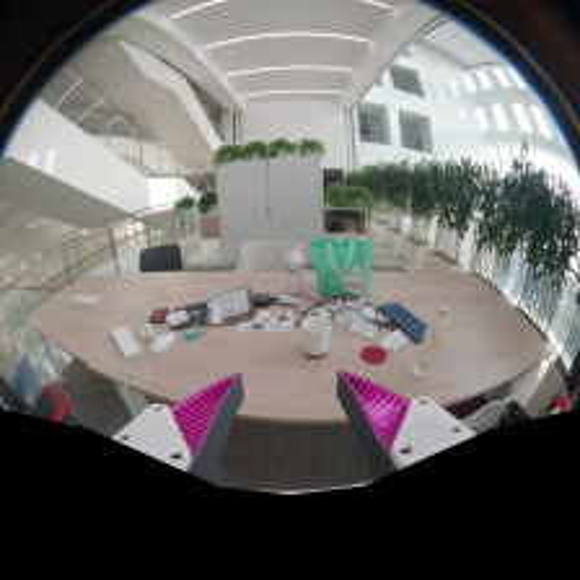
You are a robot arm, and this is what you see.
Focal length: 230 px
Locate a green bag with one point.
(x=340, y=262)
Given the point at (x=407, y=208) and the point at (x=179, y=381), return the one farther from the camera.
the point at (x=407, y=208)
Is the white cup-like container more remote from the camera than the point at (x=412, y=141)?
no
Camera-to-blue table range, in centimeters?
I can't see the blue table here.
